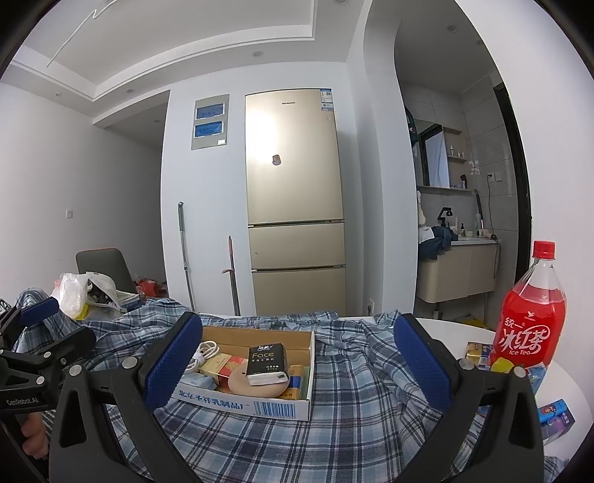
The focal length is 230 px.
For the log: distance between the black tissue pack at (267, 362) and point (390, 177) in feet? Number only.

4.2

Estimate the camera's range to point (364, 297). Answer in feet. Number only.

5.7

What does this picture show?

A wide-angle indoor view of robot grippers over a plaid-covered surface holding a box of small items, with household furnishings behind.

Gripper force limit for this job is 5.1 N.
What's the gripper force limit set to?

The gripper force limit is 5.1 N.

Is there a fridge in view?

Yes, a tall beige one stands against the back wall.

What is the distance between the camera and the black tissue pack at (267, 362) in feet? Number only.

0.8

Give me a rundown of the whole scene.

Black gripper arms with blue pads reach over a surface covered in blue plaid cloth, with an open cardboard box of small items in the middle. A red drink bottle and a few small packs sit on a white table at the right. Behind are a tall beige fridge against a white wall and a doorway to a washroom with a sink.

What's the depth of point (390, 177) in this frame in feet? Number only.

4.1

